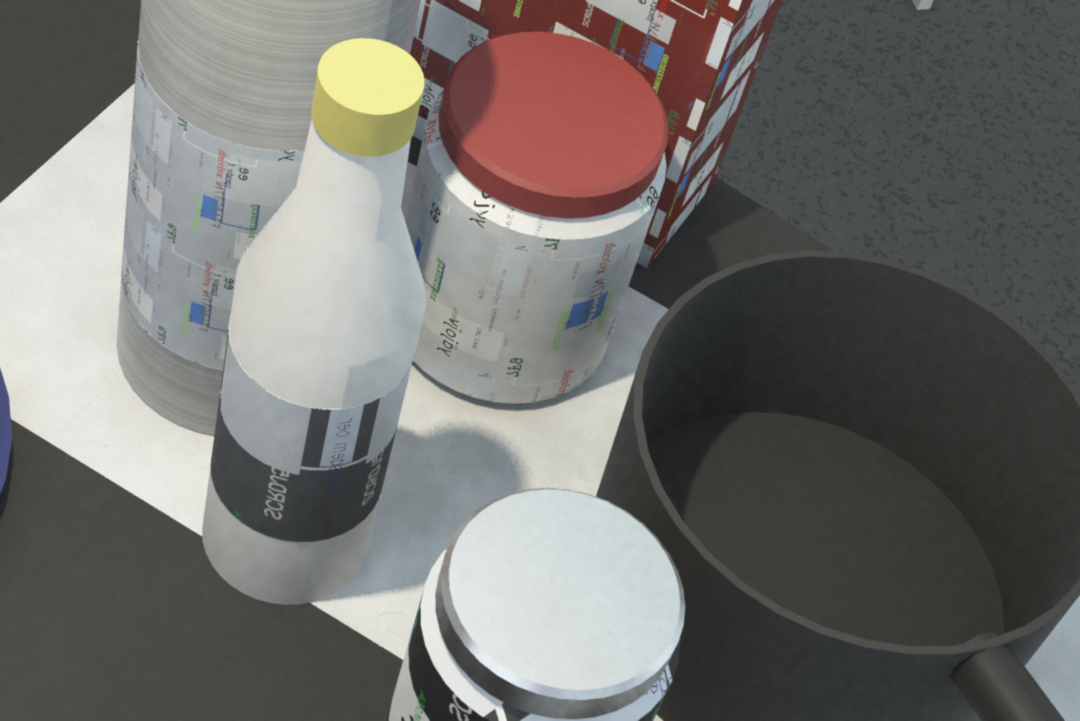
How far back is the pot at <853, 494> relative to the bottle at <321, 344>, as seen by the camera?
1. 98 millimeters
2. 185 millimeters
2
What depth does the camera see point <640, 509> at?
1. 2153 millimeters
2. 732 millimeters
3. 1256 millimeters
2
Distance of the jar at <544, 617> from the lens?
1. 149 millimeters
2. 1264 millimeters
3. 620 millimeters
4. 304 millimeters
3
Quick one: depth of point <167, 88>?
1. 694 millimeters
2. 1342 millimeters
1
